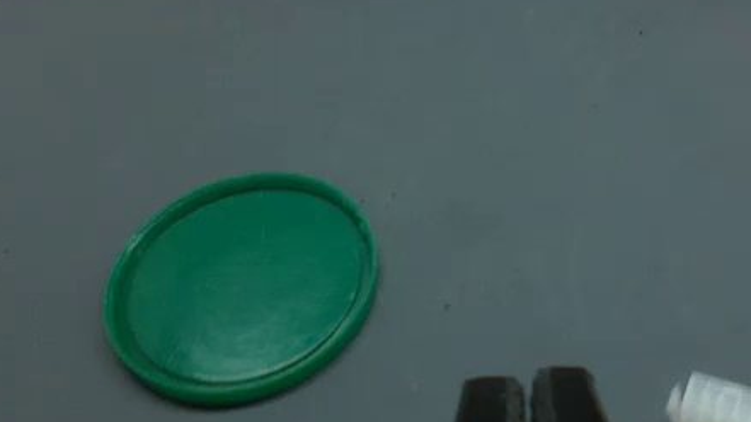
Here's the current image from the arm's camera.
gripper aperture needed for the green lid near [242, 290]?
0.083 m

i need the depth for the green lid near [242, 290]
0.325 m

